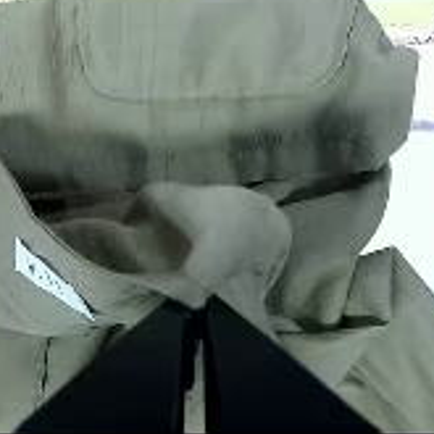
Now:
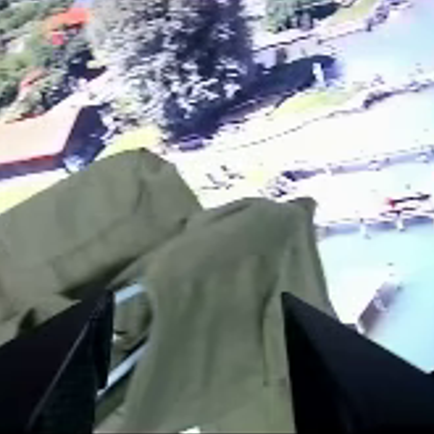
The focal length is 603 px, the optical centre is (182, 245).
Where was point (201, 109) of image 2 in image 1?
out of view
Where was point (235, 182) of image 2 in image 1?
out of view
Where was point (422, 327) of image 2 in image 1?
out of view
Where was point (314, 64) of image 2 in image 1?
out of view
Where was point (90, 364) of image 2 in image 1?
on the gripper
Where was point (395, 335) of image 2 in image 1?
out of view
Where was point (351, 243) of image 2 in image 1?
out of view
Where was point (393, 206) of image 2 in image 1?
out of view
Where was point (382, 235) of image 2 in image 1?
out of view
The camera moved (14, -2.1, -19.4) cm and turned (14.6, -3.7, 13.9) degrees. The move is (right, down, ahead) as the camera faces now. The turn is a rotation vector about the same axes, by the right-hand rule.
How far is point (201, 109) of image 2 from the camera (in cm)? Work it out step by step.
In image 1: out of view, so can't triangulate
Depth ≈ 57.5 cm
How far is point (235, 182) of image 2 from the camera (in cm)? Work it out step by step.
In image 1: out of view, so can't triangulate
Depth ≈ 55.6 cm
